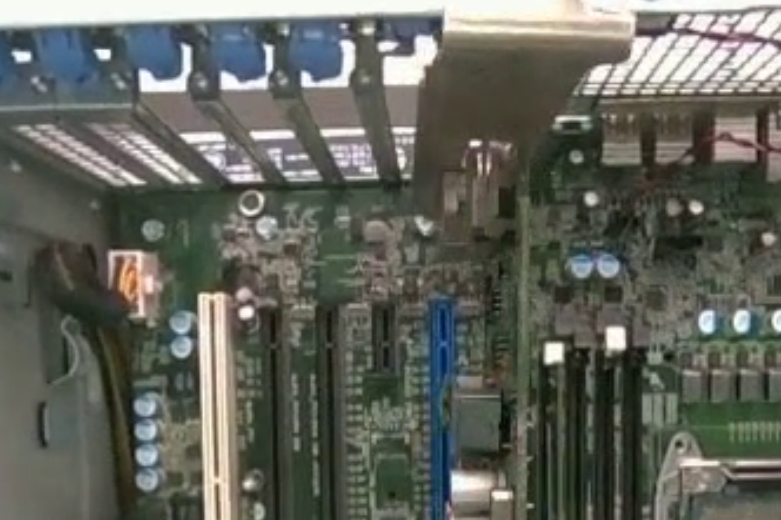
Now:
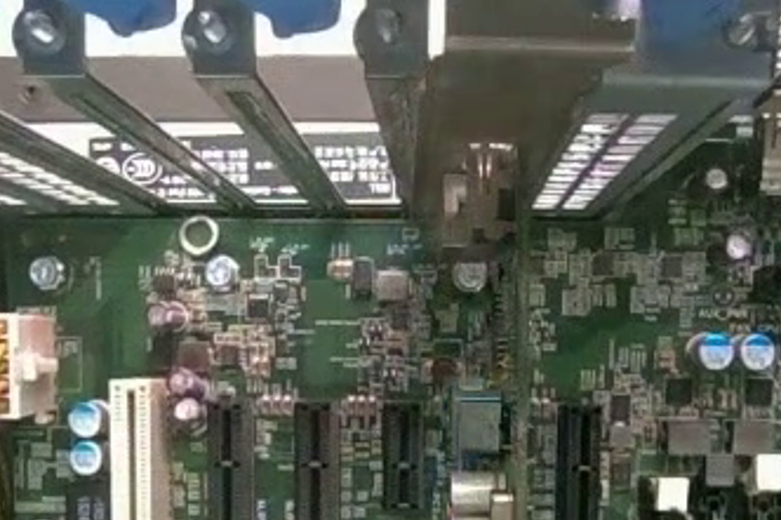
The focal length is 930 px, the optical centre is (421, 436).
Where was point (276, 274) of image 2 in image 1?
[301, 226]
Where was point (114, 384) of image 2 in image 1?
[201, 296]
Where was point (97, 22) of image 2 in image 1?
[228, 75]
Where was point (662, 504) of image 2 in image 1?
[548, 360]
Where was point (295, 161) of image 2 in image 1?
[316, 148]
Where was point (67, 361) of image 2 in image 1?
[167, 285]
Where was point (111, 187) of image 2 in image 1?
[204, 171]
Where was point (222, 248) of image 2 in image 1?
[266, 211]
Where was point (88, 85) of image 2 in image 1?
[220, 107]
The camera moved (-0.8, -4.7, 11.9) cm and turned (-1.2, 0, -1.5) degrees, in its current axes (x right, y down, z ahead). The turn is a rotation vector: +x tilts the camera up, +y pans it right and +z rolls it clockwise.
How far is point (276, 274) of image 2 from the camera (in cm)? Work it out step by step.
Match in image 1: (301, 226)
Lens distortion: small
Corrected for the turn = (301, 226) rotated by (1.2, 0, 1.5) degrees = (306, 202)
Shift in y = 202 - 274 = -72 px
Pixels from centre = 202 - 436 = -234 px
Depth = (focal length × move down - pixels from centre × move ahead) / shift = (930 × (-4.7) - (-234) × 11.9) / (-72) = (-4371 - (-2784.6)) / (-72) = -1586.4 / (-72) = 22.0 cm
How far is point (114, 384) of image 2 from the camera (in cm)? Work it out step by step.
Match in image 1: (201, 296)
Lens distortion: small
Corrected for the turn = (201, 296) rotated by (1.2, 0, 1.5) degrees = (204, 270)
Shift in y = 270 - 384 = -114 px
Pixels from centre = 270 - 436 = -166 px
Depth = (focal length × move down - pixels from centre × move ahead) / shift = (930 × (-4.7) - (-166) × 11.9) / (-114) = (-4371 - (-1975.4)) / (-114) = -2395.6 / (-114) = 21.0 cm
